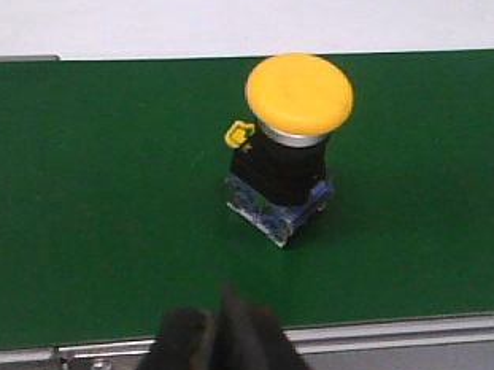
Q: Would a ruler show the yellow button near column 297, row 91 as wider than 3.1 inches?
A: No
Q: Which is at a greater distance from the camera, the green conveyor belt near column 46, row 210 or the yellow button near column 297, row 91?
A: The green conveyor belt
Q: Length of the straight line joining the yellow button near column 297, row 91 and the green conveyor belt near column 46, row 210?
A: ~120 millimeters
